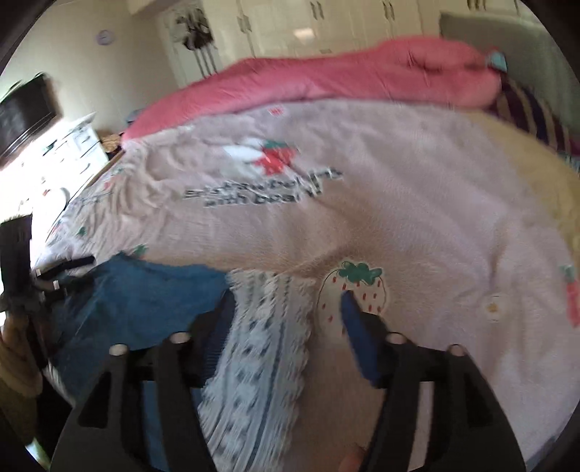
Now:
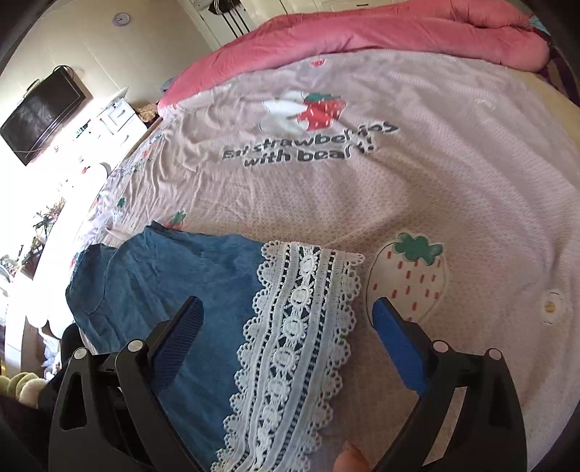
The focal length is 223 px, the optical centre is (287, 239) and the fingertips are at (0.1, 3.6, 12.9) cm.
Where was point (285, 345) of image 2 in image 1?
[250, 354]
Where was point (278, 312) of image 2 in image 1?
[243, 327]
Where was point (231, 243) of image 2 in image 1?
[195, 273]
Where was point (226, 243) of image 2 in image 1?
[190, 273]
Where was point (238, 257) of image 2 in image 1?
[203, 284]
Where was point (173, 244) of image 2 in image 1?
[141, 272]
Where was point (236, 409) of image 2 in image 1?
[204, 417]
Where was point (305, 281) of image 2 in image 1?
[266, 301]
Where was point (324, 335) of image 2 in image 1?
[284, 344]
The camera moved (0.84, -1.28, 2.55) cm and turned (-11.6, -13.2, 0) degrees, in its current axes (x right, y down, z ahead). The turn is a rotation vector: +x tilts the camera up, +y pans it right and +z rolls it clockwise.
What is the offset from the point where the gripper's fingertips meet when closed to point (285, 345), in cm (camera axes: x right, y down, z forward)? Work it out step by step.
In image 1: (250, 354)
Lens distortion: too large to triangulate
Depth by eye ≈ 11.7 cm
Right of the camera ≈ -0.1 cm
Down from the camera ≈ 6.0 cm
Offset = (right, down, depth) - fingertips = (-0.1, 6.0, 11.7) - (0.1, 3.6, 12.9) = (-0.2, 2.4, -1.2) cm
Between the fingers? no
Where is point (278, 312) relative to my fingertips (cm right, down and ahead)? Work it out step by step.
In image 1: (243, 327)
Lens distortion: too large to triangulate
Depth by eye ≈ 12.9 cm
Right of the camera ≈ -0.6 cm
Down from the camera ≈ 4.4 cm
Offset = (right, down, depth) - fingertips = (-0.6, 4.4, 12.9) - (0.1, 3.6, 12.9) = (-0.7, 0.8, 0.0) cm
Between the fingers? yes
